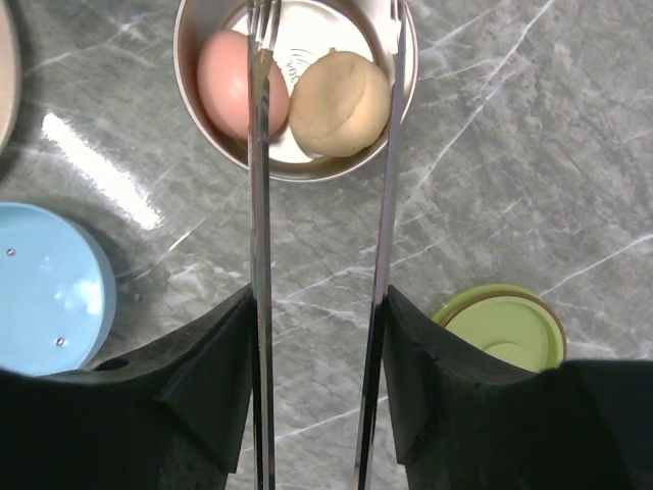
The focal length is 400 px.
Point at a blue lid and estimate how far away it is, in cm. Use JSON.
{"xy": [46, 291], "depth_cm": 24.8}
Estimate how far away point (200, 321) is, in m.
0.106
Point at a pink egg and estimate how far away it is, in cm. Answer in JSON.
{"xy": [223, 82], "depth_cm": 20.0}
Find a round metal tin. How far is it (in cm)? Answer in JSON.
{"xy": [296, 175], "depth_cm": 23.8}
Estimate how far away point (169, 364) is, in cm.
7.6
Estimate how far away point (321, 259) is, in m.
0.277
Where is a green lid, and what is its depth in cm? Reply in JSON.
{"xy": [505, 332], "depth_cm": 29.3}
